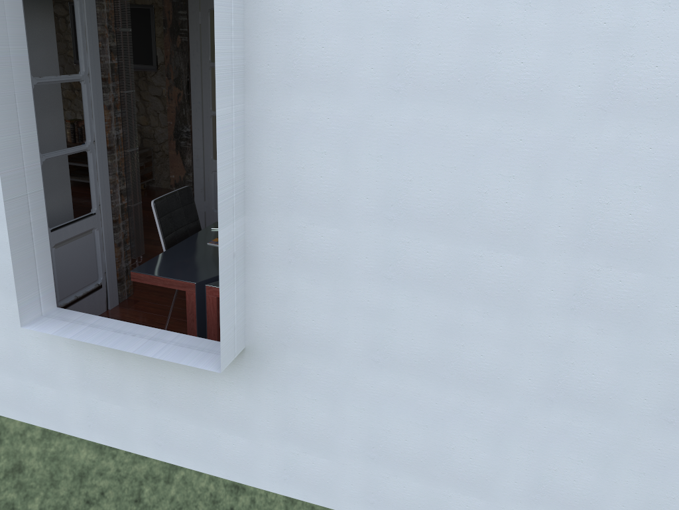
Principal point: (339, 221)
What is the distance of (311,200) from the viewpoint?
7.03 ft

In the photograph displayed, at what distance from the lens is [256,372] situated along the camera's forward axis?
2445mm

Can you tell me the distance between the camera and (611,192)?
1.83m

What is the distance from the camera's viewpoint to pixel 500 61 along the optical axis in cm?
182

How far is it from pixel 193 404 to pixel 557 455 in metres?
1.52

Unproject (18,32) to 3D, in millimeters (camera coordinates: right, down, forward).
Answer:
(-1247, -733, 2279)

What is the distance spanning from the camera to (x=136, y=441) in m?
2.77

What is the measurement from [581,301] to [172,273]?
6.86 ft

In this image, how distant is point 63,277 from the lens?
3.69 metres

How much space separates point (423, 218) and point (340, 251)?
34 cm

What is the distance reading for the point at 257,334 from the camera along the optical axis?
239 centimetres

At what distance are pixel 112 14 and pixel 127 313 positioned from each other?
78.5 inches

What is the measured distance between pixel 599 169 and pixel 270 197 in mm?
1130

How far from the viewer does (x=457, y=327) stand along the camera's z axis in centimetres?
211

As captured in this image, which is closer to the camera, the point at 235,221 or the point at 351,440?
the point at 235,221

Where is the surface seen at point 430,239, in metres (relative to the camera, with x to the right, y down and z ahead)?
(0.32, 0.06, 2.05)

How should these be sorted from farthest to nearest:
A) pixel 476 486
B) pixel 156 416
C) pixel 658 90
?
pixel 156 416, pixel 476 486, pixel 658 90

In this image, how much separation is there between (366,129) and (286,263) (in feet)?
2.01

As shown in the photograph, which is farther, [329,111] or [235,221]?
[235,221]

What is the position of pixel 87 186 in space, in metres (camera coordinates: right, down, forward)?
(-3.05, -0.43, 7.12)

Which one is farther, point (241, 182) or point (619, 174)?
point (241, 182)

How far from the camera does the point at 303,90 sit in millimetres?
2036

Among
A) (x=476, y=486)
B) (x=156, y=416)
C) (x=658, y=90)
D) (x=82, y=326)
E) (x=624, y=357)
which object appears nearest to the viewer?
(x=658, y=90)
